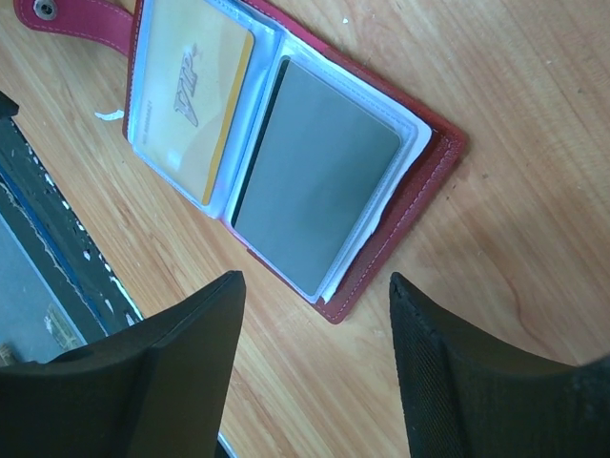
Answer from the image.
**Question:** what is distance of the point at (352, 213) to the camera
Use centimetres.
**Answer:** 15 centimetres

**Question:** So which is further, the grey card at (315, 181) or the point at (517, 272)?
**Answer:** the grey card at (315, 181)

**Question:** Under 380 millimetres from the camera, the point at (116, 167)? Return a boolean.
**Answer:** true

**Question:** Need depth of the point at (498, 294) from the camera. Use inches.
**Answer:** 6 inches

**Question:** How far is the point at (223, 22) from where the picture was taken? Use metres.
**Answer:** 0.16 metres

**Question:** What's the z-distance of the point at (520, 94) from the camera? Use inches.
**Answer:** 5 inches

